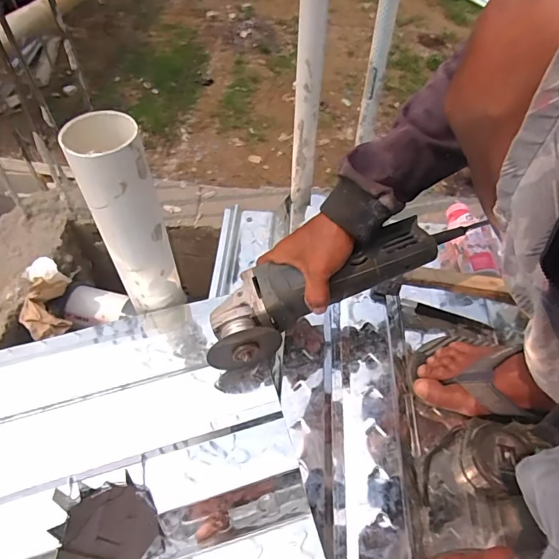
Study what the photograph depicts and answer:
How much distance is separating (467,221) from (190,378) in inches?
19.24

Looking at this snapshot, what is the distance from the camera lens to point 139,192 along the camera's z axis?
0.459 m

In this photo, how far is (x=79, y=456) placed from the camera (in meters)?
0.438

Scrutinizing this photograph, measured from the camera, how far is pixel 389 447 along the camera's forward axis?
18.43 inches

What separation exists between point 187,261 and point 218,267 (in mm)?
157

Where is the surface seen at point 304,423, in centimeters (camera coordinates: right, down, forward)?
(2.8, 16.3, 48.3)

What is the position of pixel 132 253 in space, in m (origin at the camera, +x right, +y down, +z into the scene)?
(-0.178, -0.032, 0.513)

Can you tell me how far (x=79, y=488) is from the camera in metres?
0.413

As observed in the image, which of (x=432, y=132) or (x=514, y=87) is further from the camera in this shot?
(x=432, y=132)

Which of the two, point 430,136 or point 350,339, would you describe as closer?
point 430,136

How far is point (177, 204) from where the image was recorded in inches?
29.33

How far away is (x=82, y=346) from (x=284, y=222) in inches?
13.99

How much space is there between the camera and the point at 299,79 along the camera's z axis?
535 millimetres

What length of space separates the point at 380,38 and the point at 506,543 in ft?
1.887

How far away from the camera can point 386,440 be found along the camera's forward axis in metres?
0.472

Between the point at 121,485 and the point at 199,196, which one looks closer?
the point at 121,485

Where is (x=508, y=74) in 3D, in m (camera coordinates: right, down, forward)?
(0.128, -0.115, 0.237)

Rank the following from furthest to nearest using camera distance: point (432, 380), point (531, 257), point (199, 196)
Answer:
point (199, 196) > point (432, 380) > point (531, 257)

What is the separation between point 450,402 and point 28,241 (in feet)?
2.231

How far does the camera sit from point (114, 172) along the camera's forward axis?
42.0 cm

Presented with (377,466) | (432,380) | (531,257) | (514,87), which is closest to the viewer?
(514,87)

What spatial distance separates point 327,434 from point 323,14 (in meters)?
0.477

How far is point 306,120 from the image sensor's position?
0.577 metres
